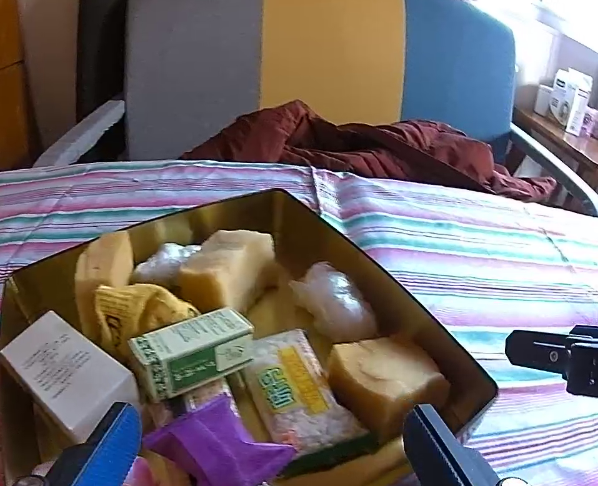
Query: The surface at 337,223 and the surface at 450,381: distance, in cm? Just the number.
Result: 25.0
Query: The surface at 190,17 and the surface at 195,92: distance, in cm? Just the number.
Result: 22.1
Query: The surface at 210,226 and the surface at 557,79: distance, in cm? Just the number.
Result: 144.1
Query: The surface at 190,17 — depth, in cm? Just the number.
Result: 87.3
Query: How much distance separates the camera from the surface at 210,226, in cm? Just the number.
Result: 35.4
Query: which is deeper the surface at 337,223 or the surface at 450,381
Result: surface at 337,223
